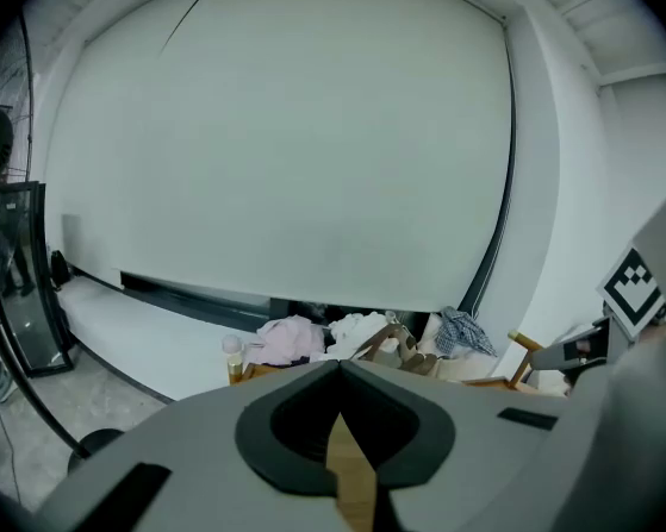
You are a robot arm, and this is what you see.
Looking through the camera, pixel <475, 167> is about 58 cm away.
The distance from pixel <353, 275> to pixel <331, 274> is 8 cm.
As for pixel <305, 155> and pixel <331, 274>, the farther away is pixel <331, 274>.
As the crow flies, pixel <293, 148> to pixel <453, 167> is 59 cm.
